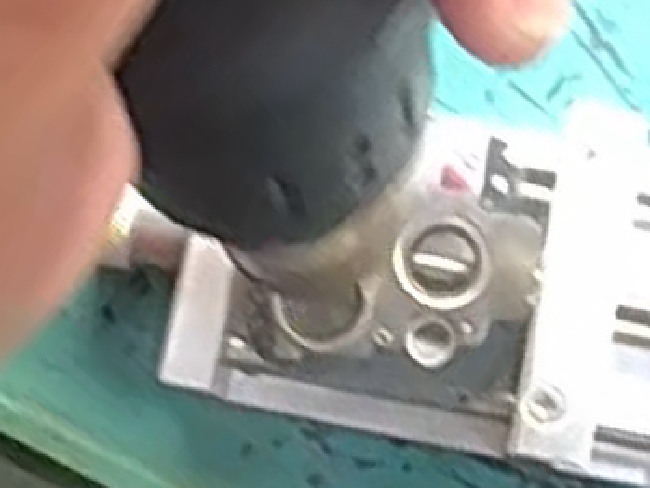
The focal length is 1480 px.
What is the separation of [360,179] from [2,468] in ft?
0.434

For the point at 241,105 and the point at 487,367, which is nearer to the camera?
the point at 241,105

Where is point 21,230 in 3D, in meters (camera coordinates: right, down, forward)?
(-0.022, -0.001, 0.110)

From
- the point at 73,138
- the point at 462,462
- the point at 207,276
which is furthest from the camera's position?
the point at 462,462

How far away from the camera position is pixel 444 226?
24.5cm

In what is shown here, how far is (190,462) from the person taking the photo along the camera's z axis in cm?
26.2

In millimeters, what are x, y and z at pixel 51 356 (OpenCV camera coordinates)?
(-48, 20, 264)

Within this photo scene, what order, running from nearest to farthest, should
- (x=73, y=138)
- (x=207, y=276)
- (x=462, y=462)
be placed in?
(x=73, y=138), (x=207, y=276), (x=462, y=462)

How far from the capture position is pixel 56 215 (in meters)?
0.113

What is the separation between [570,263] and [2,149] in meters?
0.153

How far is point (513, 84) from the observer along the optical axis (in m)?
0.270

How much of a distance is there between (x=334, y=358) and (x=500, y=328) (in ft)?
0.089

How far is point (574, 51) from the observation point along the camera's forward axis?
270mm

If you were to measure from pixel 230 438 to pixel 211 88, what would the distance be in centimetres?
14.6

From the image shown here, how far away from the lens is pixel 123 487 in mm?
263

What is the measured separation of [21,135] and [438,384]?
15.3 centimetres

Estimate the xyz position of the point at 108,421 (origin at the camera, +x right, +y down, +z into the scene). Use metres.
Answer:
(-0.038, 0.031, 0.264)

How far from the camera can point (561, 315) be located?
23.3cm

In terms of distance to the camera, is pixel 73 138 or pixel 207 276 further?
pixel 207 276

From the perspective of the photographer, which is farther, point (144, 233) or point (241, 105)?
point (144, 233)

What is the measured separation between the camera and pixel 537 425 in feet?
0.752

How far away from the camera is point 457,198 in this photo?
0.243 metres
